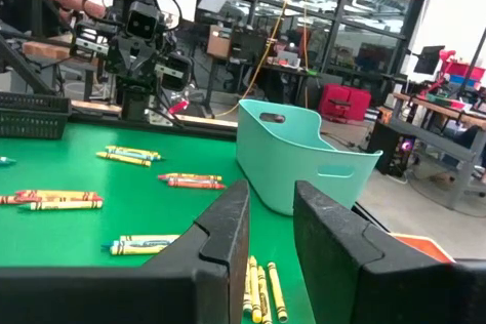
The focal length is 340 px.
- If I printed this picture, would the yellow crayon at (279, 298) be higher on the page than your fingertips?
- no
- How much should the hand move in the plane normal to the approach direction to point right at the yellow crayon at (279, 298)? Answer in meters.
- 0.023 meters to the right, 0.204 meters down
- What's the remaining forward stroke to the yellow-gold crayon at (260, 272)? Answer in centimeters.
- about 19.5 centimeters
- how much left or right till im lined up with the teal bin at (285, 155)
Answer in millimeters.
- 45 millimeters to the right
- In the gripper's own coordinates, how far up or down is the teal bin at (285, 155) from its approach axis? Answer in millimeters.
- 124 millimeters down
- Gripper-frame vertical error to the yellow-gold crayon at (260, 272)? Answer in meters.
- 0.204 meters down
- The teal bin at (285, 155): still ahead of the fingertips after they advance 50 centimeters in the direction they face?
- no
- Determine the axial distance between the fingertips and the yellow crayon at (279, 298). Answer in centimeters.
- about 15.7 centimeters
